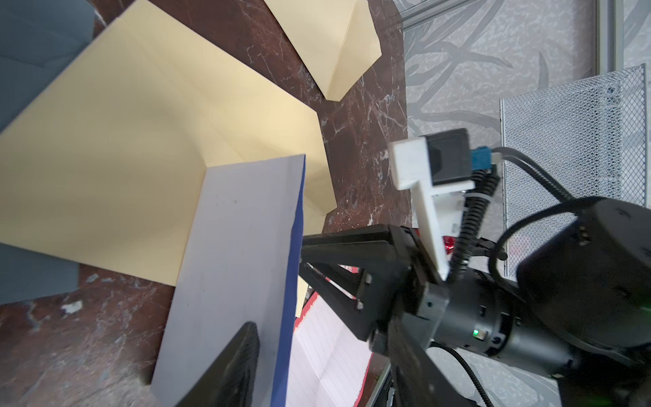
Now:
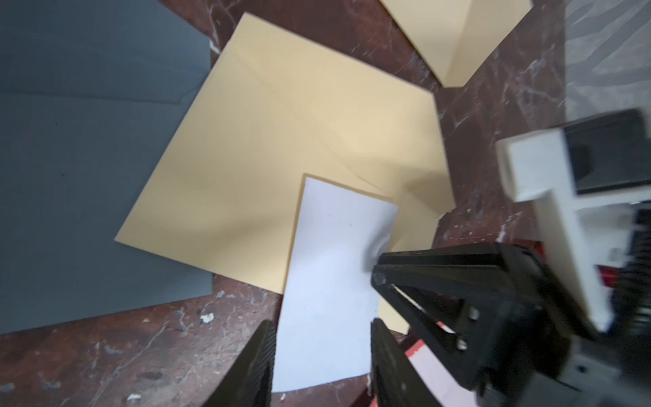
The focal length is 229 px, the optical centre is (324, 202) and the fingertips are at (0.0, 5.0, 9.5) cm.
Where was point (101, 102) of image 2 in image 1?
out of view
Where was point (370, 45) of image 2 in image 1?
[263, 49]
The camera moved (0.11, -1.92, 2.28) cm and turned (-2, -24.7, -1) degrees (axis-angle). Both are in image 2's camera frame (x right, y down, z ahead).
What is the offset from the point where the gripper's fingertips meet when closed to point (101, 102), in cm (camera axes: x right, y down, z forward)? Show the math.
In image 1: out of view, so can't triangulate
Estimated depth ≈ 10.0 cm
Right of the camera ≈ -9.7 cm
Down from the camera ≈ -4.1 cm
Offset = (right, down, depth) - fingertips = (-9.7, -4.1, 10.0) - (0.0, 5.0, 9.5) = (-9.7, -9.1, 0.5) cm
Between the fingers? no
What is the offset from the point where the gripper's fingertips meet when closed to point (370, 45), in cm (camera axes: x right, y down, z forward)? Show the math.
In image 1: (263, 49)
Lens distortion: small
Without the rotation = (263, 49) rotated by (2, 24.7, 1) degrees = (366, 40)
Parallax in y = 40 - 45 = -5 px, too small to triangulate
Estimated depth ≈ 18.0 cm
Right of the camera ≈ 3.6 cm
Down from the camera ≈ -11.5 cm
Offset = (right, down, depth) - fingertips = (3.6, -11.5, 18.0) - (0.0, 5.0, 9.5) = (3.6, -16.5, 8.5) cm
Between the fingers? no
